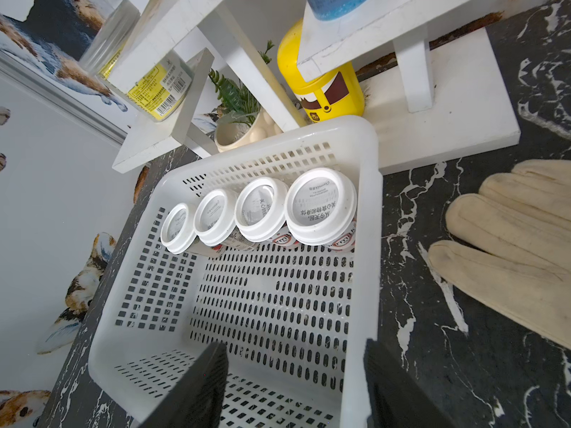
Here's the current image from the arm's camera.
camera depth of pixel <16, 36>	0.520 meters
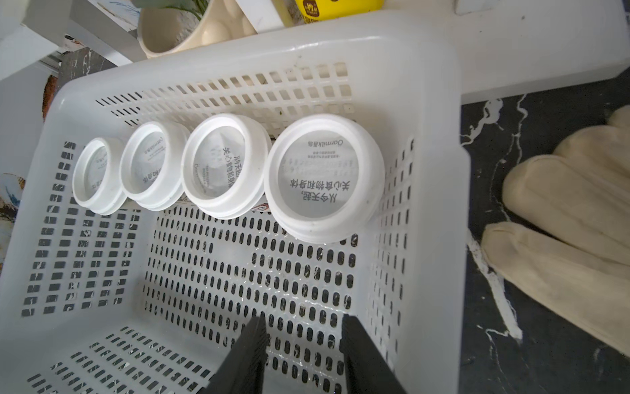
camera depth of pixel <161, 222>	0.276 meters
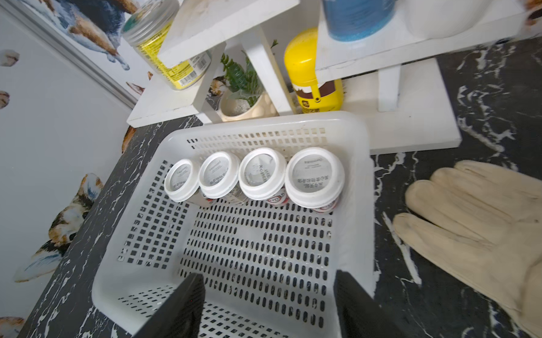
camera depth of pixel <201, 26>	0.200 meters
